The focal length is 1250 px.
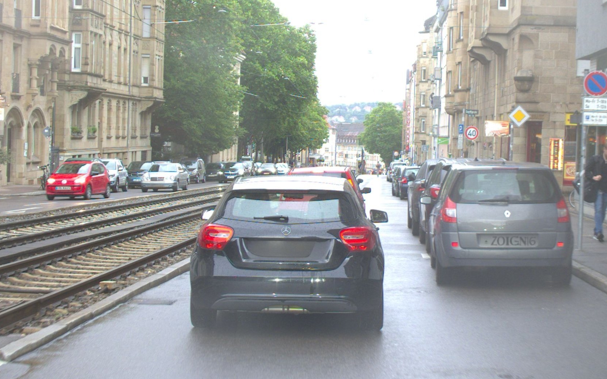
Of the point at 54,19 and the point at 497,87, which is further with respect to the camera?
the point at 497,87

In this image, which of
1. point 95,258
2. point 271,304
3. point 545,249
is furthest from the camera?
point 95,258

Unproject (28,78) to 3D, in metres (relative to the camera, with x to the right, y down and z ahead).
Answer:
(-13.15, -5.29, 59.31)

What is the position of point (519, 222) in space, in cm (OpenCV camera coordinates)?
(265, 40, 1533)

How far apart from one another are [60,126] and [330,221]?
158ft

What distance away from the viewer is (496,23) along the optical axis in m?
59.2

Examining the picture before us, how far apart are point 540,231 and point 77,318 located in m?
5.88

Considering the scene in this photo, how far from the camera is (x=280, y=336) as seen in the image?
10705mm

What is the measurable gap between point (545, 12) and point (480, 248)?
37.5 meters

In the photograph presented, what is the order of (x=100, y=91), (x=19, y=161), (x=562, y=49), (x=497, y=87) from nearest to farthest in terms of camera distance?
(x=562, y=49) < (x=19, y=161) < (x=497, y=87) < (x=100, y=91)

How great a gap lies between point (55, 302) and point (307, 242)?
4.11m

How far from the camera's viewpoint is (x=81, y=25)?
69110 millimetres

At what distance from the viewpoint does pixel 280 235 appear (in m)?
10.6

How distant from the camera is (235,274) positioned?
1061cm

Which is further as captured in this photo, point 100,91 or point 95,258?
point 100,91

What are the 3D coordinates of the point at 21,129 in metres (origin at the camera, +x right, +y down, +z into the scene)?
(-13.73, -2.88, 60.48)

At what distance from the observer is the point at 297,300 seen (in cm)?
1054

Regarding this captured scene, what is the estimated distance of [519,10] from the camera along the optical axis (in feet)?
184

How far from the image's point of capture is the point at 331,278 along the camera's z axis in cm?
1059

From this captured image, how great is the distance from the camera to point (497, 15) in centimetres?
5908

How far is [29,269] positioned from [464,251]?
6.37 metres

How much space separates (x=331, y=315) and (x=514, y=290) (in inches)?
220

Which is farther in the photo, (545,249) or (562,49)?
(562,49)
